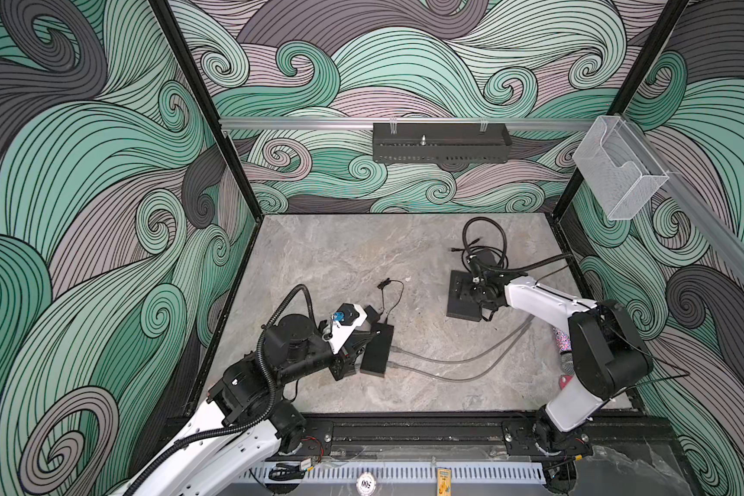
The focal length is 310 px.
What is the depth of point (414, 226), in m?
1.219
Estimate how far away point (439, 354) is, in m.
0.889
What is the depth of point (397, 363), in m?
0.868
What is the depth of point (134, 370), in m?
0.686
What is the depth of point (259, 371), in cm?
50.0
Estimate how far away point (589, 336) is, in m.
0.469
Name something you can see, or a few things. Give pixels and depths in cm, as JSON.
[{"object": "black base mounting rail", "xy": [323, 437], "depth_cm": 74.6}, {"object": "white slotted cable duct", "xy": [522, 470], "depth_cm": 71.2}]
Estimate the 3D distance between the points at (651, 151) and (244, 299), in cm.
122.8
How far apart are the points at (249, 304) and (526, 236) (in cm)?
99.8
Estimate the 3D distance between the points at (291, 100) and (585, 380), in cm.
99.2
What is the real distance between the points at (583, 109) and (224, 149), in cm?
114.1
